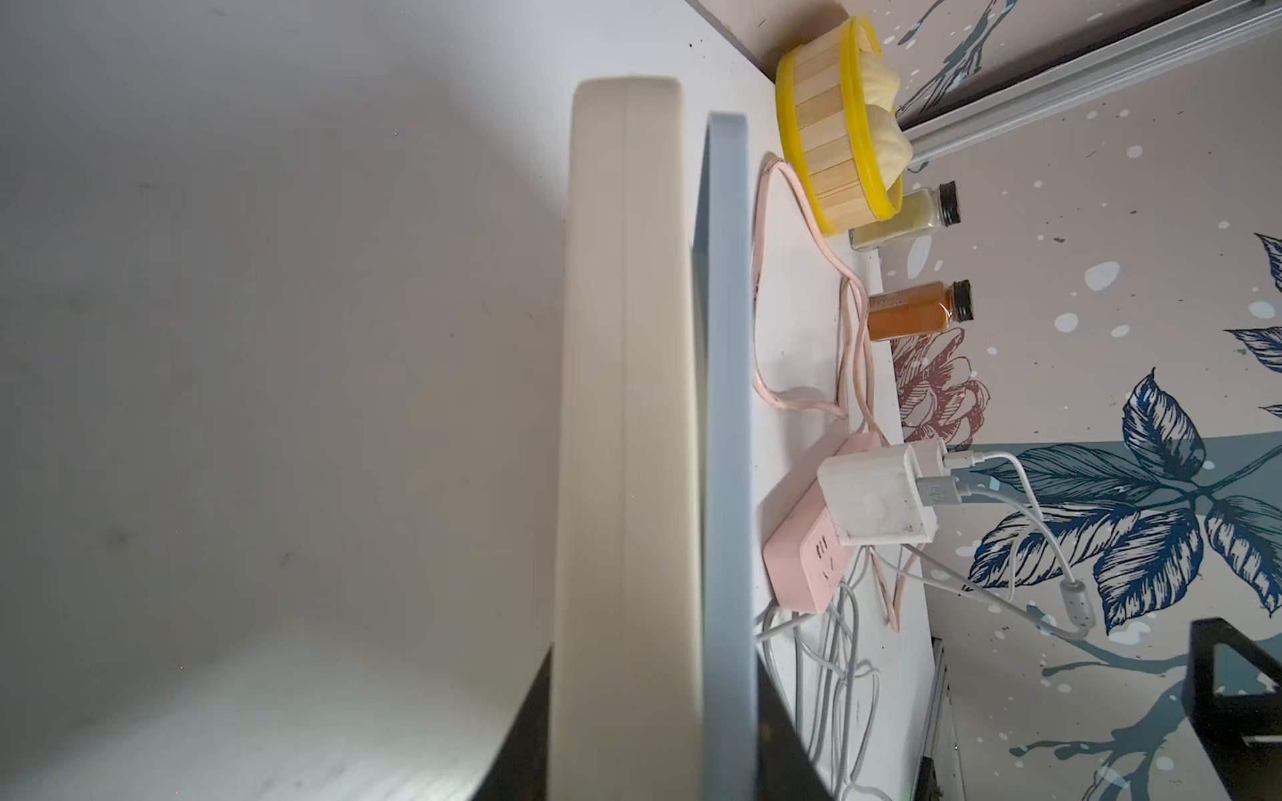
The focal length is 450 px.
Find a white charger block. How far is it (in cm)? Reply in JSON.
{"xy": [879, 512], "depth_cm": 29.0}
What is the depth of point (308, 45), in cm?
12.0
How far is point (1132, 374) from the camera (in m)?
0.563
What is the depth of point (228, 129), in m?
0.106
